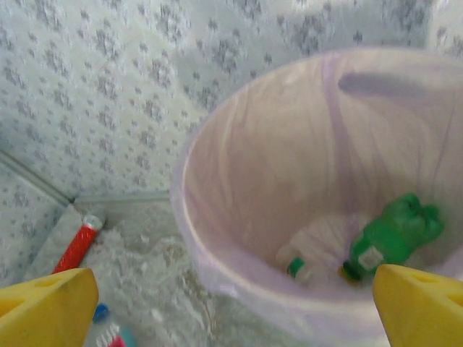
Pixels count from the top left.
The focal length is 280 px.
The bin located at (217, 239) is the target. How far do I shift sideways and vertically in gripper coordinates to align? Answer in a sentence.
To line the gripper up with the bin located at (217, 239) in its own frame, it should move 1.3 cm to the left and 7.0 cm down.

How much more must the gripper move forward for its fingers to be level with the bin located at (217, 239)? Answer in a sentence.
The remaining forward travel before the fingers are even with the bin is 11.0 cm.

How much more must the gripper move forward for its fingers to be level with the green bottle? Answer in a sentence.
The remaining forward travel before the fingers are even with the green bottle is 20.2 cm.

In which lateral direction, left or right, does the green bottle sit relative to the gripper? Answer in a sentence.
To grasp the green bottle, the jaws have to slide right.

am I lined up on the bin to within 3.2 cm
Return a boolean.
false

